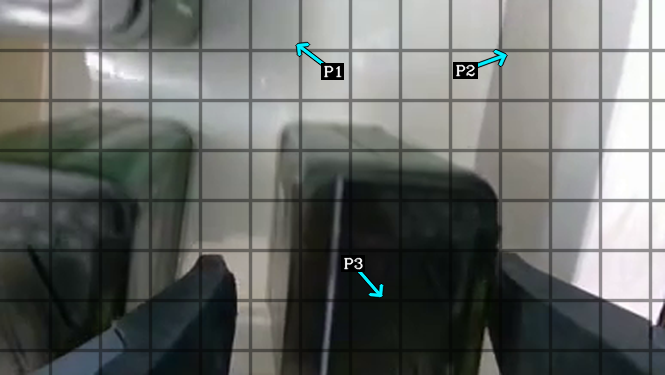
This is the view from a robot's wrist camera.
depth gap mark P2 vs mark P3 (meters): 0.075
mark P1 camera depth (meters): 0.158
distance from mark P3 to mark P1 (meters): 0.093
